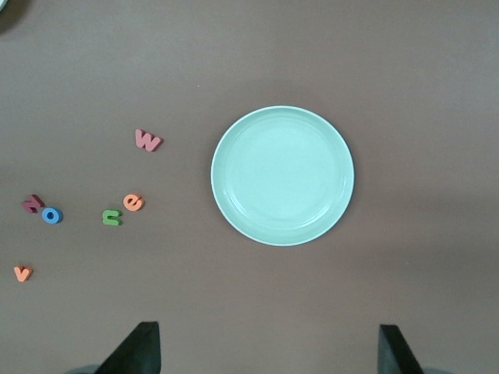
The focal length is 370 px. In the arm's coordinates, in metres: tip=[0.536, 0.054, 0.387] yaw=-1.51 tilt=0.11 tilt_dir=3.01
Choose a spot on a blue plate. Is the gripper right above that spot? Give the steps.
Blue plate: pixel (282, 172)
Where the gripper would land: (292, 180)
Gap right in the image ~ -0.013 m
Gap up in the image ~ 0.012 m
Image right, in the arm's axes = (cos(yaw), sin(yaw)) = (cos(-1.51), sin(-1.51)) = (0.061, -0.998)
Image up, in the arm's axes = (-sin(yaw), cos(yaw)) = (0.998, 0.061)
Move = gap right * image right + gap up * image up = -0.013 * (0.061, -0.998) + 0.012 * (0.998, 0.061) = (0.011, 0.014) m
New position = tip + move = (0.536, 0.054) + (0.011, 0.014) = (0.547, 0.068) m
Distance to move = sqrt(0.011**2 + 0.014**2) = 0.018 m
Lined up (within 0.02 m)? 0.018 < 0.02, so yes
